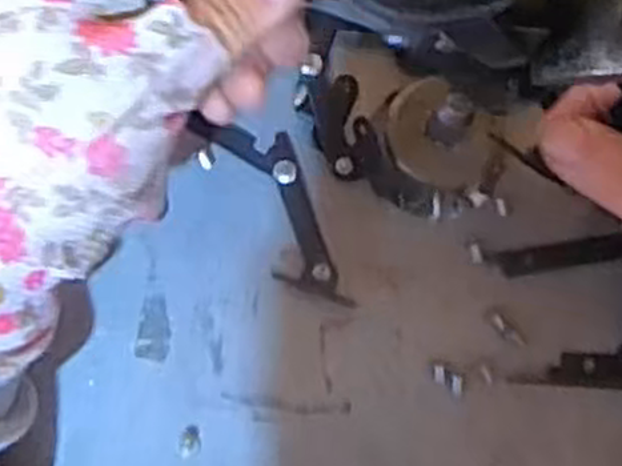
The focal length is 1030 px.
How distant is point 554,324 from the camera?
350 mm

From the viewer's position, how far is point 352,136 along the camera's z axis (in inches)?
13.92

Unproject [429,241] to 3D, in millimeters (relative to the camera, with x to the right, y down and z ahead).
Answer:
(41, 3, 354)

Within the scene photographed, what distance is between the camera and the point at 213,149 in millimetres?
356

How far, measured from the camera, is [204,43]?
0.858 feet

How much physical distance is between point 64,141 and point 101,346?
113 mm

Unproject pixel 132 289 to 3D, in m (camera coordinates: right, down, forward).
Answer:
(-0.060, 0.019, 0.348)

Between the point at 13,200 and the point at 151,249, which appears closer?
the point at 13,200

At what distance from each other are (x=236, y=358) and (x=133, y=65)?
0.128m

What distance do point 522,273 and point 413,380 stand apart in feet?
0.170

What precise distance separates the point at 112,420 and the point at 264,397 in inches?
1.97

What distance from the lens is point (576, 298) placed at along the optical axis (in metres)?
0.351

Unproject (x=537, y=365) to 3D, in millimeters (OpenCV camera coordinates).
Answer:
(76, 44, 347)

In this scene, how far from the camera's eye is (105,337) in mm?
345

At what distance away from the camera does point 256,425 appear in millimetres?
344

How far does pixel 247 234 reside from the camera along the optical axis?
35.3cm

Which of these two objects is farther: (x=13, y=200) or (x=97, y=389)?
(x=97, y=389)

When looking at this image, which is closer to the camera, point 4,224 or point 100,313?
point 4,224

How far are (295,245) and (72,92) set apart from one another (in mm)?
123

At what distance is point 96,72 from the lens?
0.249m
